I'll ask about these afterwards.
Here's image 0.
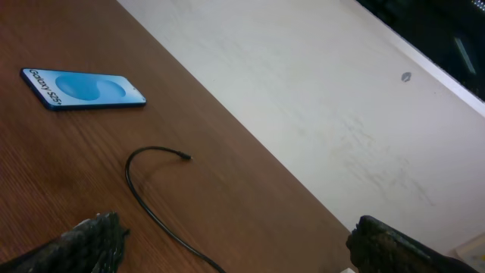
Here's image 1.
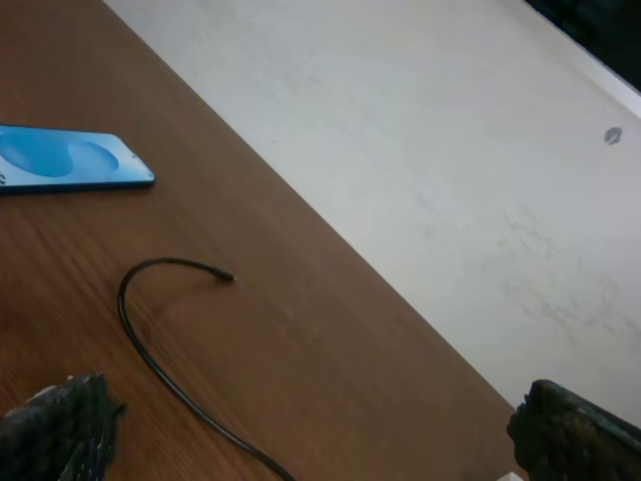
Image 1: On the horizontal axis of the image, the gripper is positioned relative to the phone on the right.
